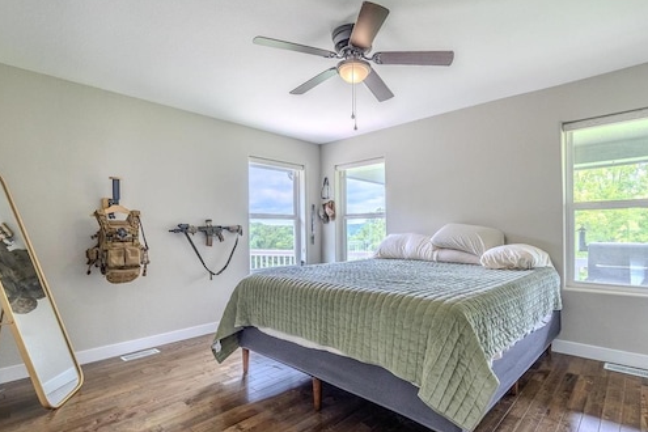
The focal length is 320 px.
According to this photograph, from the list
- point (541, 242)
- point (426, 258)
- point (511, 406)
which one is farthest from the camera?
point (426, 258)

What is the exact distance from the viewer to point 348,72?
82.3 inches

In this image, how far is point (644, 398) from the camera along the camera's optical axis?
1.84 m

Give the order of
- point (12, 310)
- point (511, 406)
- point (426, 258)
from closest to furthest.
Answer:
point (511, 406) → point (12, 310) → point (426, 258)

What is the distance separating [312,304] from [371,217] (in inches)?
107

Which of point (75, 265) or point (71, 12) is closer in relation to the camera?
point (71, 12)

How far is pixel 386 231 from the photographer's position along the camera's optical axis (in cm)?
418

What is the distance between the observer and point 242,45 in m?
2.38

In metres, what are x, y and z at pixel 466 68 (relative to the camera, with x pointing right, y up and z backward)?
(1.19, 1.20, -2.57)

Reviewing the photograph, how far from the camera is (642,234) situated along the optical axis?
239cm

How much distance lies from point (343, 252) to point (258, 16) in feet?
11.0

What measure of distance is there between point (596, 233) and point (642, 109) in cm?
106

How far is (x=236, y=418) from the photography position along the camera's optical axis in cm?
200

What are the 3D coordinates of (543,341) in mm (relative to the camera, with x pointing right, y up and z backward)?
(1733, -981, -2292)

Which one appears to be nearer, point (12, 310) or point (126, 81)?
point (12, 310)

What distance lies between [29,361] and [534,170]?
13.6ft

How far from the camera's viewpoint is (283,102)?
3.39m

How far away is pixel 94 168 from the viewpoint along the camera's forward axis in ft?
10.5

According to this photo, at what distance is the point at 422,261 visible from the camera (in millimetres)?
3336

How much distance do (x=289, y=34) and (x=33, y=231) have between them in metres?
2.58

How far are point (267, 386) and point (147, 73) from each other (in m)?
2.69

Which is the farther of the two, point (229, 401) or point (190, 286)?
point (190, 286)

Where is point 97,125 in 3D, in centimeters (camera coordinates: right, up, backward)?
(-201, 81, -323)
